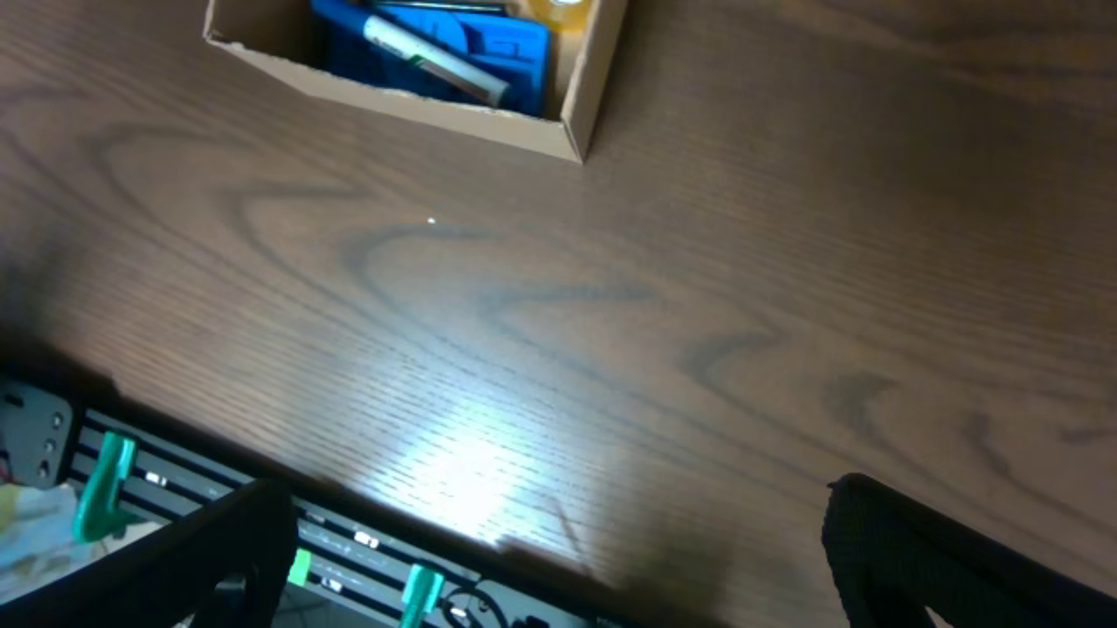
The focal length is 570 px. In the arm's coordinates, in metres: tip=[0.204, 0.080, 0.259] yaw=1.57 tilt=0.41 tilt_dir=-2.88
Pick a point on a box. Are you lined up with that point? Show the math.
Box: pixel (262, 28)
Where the gripper would land: (601, 350)
Offset right in the picture ≈ -0.188 m
Offset up in the picture ≈ 0.183 m
Picture right, in the arm's axes = (cos(yaw), sin(yaw)) = (cos(1.57), sin(1.57)) = (0.001, 1.000)
Picture up, in the arm's axes = (-sin(yaw), cos(yaw)) = (-1.000, 0.001)
Move = offset right × picture right + offset up × picture up = -0.188 × (0.001, 1.000) + 0.183 × (-1.000, 0.001) = (-0.183, -0.188) m
Goal = tip + move = (0.204, 0.080) + (-0.183, -0.188) = (0.021, -0.108) m
Length of the move = √((-0.183)² + (-0.188)²) = 0.262 m
Lined up (within 0.02 m)? 0.262 ≥ 0.02, so no
